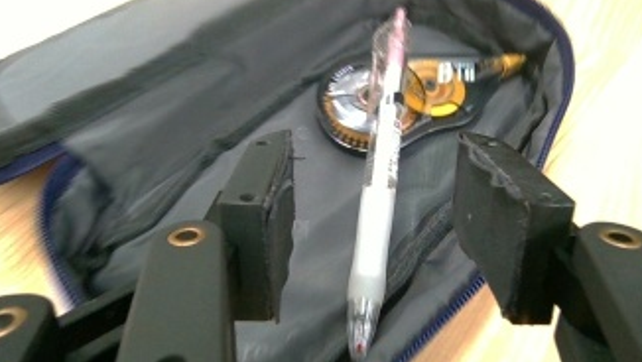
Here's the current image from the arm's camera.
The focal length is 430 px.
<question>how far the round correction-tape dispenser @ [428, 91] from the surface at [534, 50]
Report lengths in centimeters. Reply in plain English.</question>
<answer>The Euclidean distance from the round correction-tape dispenser @ [428, 91] to the surface at [534, 50] measures 5.6cm.</answer>
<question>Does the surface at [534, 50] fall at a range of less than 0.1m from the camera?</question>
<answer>no</answer>
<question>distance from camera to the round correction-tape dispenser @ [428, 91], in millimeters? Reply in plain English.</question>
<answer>In this image, the depth of the round correction-tape dispenser @ [428, 91] is roughly 185mm.</answer>
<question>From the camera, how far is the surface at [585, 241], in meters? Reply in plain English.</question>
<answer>The surface at [585, 241] sits 0.066m from the camera.</answer>
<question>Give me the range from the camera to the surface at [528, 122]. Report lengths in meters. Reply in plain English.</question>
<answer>Measured from the camera, the surface at [528, 122] is 0.183m away.</answer>
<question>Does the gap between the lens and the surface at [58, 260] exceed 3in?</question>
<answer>yes</answer>
